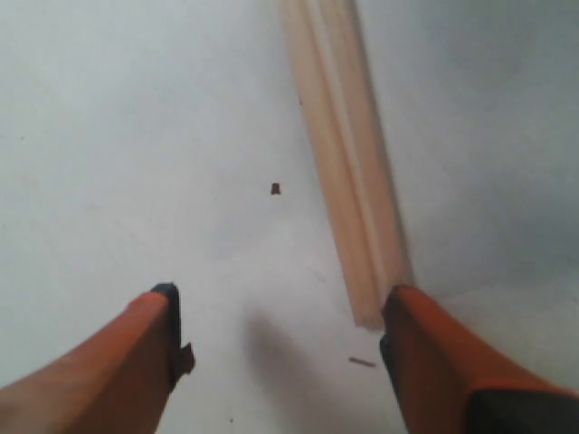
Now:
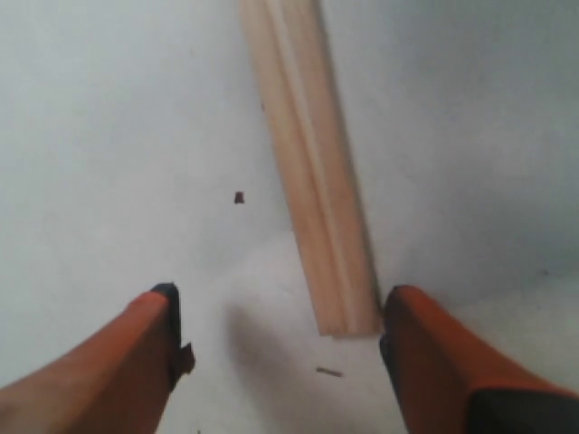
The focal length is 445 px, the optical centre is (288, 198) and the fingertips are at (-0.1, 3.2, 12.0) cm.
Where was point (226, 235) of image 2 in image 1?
[262, 226]
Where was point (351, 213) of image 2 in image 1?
[385, 201]
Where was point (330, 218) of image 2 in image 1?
[365, 205]
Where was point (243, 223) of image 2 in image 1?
[280, 214]
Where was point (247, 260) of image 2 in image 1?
[282, 250]
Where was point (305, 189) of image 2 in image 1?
[340, 178]
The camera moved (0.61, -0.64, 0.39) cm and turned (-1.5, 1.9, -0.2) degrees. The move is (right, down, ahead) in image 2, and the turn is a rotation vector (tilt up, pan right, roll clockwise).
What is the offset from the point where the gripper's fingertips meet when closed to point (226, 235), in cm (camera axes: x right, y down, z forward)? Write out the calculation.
Same point in image 1: (262, 226)
Lens distortion: small
With the camera's turn undone = (262, 226) rotated by (1.5, -1.9, 0.2) degrees = (247, 214)
Disparity in x = 247 - 226 = 21 px
Pixels from centre = 247 - 288 = -41 px
Depth = (focal length * move right - pixels from centre * move ahead) / disparity = (445 * 0.61 - (-41) * 0.39) / 21 = (271.45 - (-15.99)) / 21 = 287.44 / 21 = 13.7 cm
Right of the camera = (x - centre x) * depth / focal length = (226 - 288) * 13.7 / 445 = -1.9 cm
Down from the camera = (y - centre y) * depth / focal length = (235 - 198) * 13.7 / 445 = 1.1 cm
Offset = (right, down, depth) - fingertips = (-1.9, 1.1, 13.7) - (-0.1, 3.2, 12.0) = (-1.8, -2.1, 1.7) cm
Between the fingers? no
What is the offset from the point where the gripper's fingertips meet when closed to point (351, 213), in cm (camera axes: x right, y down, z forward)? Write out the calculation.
Same point in image 1: (385, 201)
Lens distortion: small
With the camera's turn undone = (385, 201) rotated by (1.5, -1.9, 0.2) degrees = (370, 190)
Disparity in y = 190 - 213 = -23 px
Pixels from centre = 190 - 198 = -8 px
Depth = (focal length * move down - pixels from centre * move ahead) / disparity = (445 * (-0.64) - (-8) * 0.39) / (-23) = (-284.8 - (-3.12)) / (-23) = -281.68 / (-23) = 12.2 cm
Right of the camera = (x - centre x) * depth / focal length = (351 - 288) * 12.2 / 445 = 1.7 cm
Down from the camera = (y - centre y) * depth / focal length = (213 - 198) * 12.2 / 445 = 0.4 cm
Offset = (right, down, depth) - fingertips = (1.7, 0.4, 12.2) - (-0.1, 3.2, 12.0) = (1.8, -2.8, 0.2) cm
Between the fingers? no
